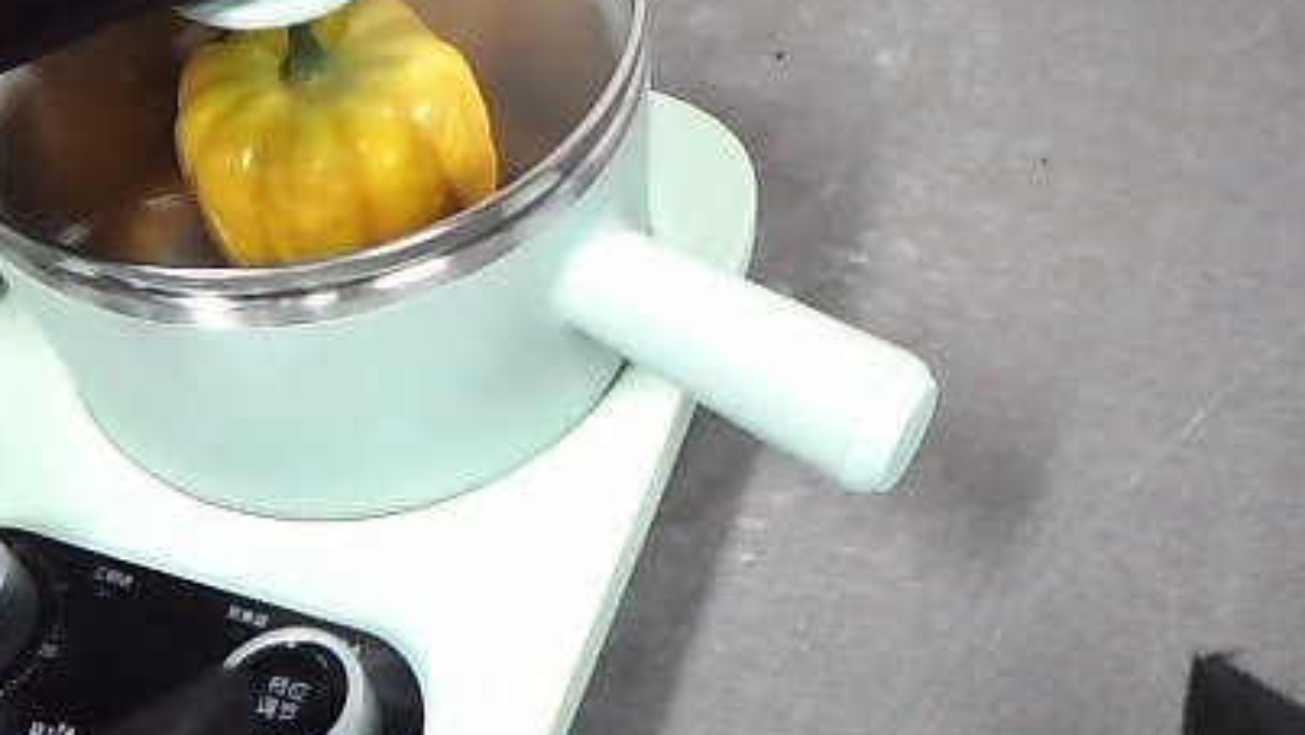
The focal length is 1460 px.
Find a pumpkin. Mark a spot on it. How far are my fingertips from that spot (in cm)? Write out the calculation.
Where the fingertips would meet: pixel (726, 711), depth ~ 12.3 cm
Pumpkin: pixel (328, 127), depth ~ 36.2 cm
Ahead = object depth - fingertip depth = 36.2 - 12.3 = 23.9 cm
Right of the fingertips ~ -9.7 cm
Down from the fingertips ~ -8.7 cm
Straight-line distance = sqrt(ahead**2 + right**2 + down**2) = sqrt(23.9**2 + (-9.7)**2 + (-8.7)**2) = 27.2 cm
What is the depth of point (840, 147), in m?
0.507
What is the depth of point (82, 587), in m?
0.339
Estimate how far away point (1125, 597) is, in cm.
40.4
